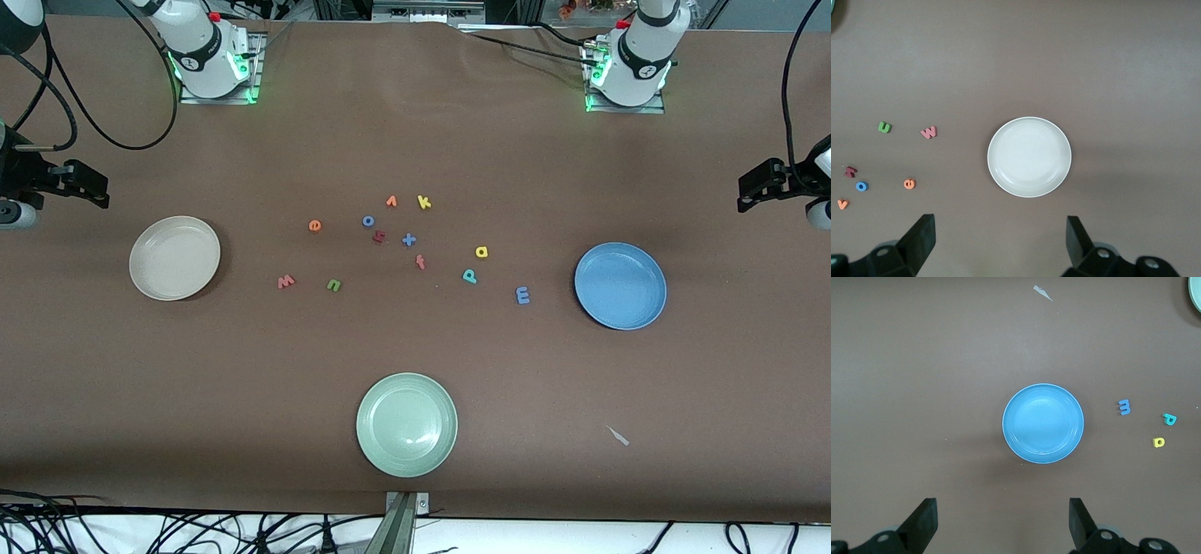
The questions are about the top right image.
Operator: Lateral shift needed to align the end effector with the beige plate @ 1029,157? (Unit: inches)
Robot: right 1.7 inches
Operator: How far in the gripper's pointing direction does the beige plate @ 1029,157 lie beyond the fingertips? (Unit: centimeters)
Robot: 38.4 centimeters
